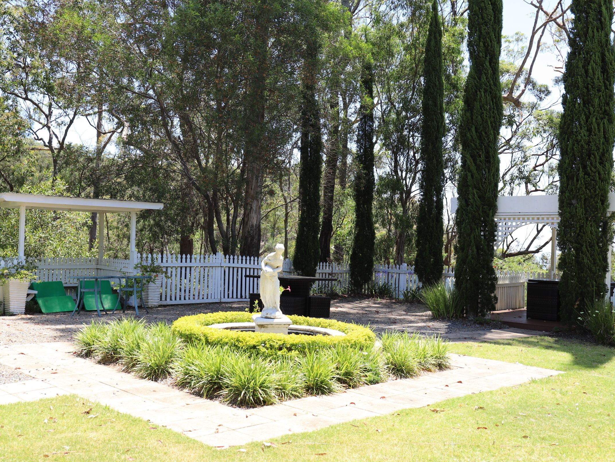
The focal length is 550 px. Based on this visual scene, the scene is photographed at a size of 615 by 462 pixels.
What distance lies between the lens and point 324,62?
15.5 meters

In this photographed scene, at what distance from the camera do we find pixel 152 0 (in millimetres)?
15493

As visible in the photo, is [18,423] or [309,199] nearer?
[18,423]

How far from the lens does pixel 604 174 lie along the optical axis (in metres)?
11.2

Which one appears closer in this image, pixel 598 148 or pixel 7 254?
pixel 598 148

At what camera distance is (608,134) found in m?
11.3

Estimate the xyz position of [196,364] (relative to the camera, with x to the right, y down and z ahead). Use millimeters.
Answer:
(-1242, 1491, 6160)

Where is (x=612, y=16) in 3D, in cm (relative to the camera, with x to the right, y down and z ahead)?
(638, -450, 1172)

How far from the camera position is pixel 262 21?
14428mm

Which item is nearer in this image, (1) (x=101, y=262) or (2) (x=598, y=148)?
(2) (x=598, y=148)

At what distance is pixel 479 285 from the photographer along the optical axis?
502 inches

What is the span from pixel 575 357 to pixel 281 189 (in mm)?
12619

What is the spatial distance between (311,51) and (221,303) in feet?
24.1

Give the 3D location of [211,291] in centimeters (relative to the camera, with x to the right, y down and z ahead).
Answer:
(-264, 166, 1515)

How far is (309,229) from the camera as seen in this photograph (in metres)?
18.4

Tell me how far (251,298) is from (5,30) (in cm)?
1475

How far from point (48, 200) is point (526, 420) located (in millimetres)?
10953

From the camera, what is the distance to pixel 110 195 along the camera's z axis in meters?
19.7

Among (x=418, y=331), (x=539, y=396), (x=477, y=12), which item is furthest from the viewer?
(x=477, y=12)

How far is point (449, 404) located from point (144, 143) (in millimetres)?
14111

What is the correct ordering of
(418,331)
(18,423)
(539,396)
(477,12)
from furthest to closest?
(477,12), (418,331), (539,396), (18,423)

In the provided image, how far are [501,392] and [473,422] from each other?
139 centimetres

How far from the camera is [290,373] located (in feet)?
19.8
